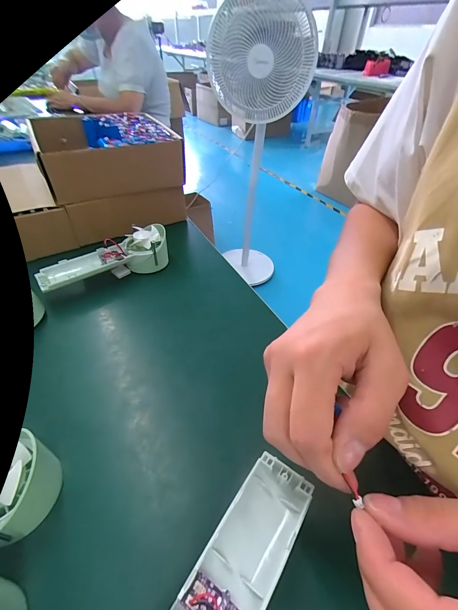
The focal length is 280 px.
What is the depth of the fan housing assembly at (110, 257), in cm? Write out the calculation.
Endpoints: (34, 275), (168, 251)
True size ≈ 19.0 cm
Size in the image = sqrt((168 - 34)^2 + (275 - 251)^2) = 136 px
Distance from the camera = focal length * true size / size in the image = 280 * 19.0 / 136 = 39.1 cm
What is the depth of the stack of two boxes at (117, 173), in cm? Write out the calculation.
Endpoints: (37, 167), (184, 167)
True size ≈ 25.7 cm
Size in the image = 184 - 37 = 147 px
Distance from the camera = focal length * true size / size in the image = 280 * 25.7 / 147 = 49.0 cm
